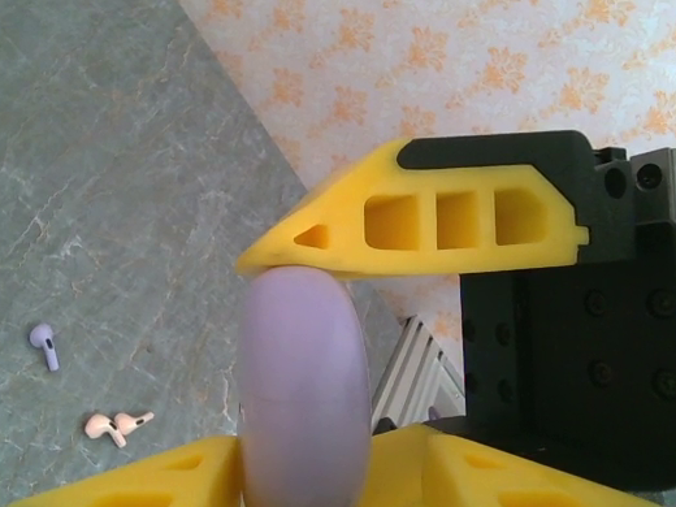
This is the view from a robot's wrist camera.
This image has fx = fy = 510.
**Question:** Check: the spot at pixel 352,341 nearer than 1.5 in to camera?
**Answer:** no

**Question:** Let me know the depth of the spot at pixel 147,356. Answer in inches. Answer in a sentence.
**Answer:** The camera is 16.2 in from the spot at pixel 147,356.

**Question:** Let me check the distance from the spot at pixel 486,182 to the spot at pixel 147,356. Answer in inches. Tell me briefly.
**Answer:** roughly 14.8 in

**Question:** Which is the more distant of the spot at pixel 519,490 and the spot at pixel 313,212? Answer in a sentence.
**Answer:** That would be the spot at pixel 313,212.

**Question:** i need the depth for the spot at pixel 3,438
Answer in inches. Tell me briefly.
**Answer:** 12.2 in, roughly.

**Question:** Give me the range from the camera to the spot at pixel 486,182. Answer in inches. Tell me briefly.
**Answer:** Roughly 3.9 in.

**Question:** What's the distance from my viewpoint to the spot at pixel 336,315 in inches? Answer in a sentence.
**Answer:** The depth is 3.2 in.

